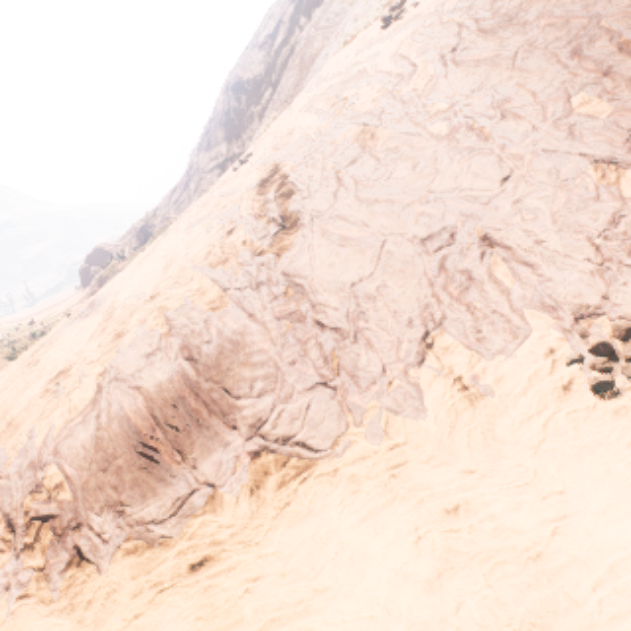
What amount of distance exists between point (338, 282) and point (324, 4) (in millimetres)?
18804

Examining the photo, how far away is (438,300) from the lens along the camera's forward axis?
6.17 metres

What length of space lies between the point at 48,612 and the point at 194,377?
243cm

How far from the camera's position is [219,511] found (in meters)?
5.44

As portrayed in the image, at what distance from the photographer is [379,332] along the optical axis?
6.20 m

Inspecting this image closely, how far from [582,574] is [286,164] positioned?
22.1ft

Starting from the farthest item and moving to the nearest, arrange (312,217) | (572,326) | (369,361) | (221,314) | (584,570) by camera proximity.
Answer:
(312,217), (221,314), (369,361), (572,326), (584,570)

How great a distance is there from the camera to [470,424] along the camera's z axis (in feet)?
16.9

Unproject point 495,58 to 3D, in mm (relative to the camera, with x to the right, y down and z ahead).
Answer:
(2257, -3310, 8269)

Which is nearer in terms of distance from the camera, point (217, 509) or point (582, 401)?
point (582, 401)

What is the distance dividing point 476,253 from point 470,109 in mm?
2453

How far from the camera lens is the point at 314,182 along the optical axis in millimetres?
8196

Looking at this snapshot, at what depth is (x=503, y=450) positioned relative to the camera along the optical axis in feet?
15.9

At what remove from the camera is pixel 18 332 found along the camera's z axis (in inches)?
1588

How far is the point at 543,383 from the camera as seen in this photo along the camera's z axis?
521 centimetres

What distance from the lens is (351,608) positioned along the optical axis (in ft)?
12.5

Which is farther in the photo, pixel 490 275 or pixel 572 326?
pixel 490 275

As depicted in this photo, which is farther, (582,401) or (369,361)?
(369,361)

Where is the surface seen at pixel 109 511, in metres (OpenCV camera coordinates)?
(-1.84, 1.72, 5.46)

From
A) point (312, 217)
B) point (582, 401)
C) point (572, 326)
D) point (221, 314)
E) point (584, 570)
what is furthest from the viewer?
point (312, 217)

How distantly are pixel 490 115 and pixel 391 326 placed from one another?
123 inches

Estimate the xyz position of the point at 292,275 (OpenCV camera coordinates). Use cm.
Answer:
(-29, -47, 708)

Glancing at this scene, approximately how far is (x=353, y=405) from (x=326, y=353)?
26.9 inches
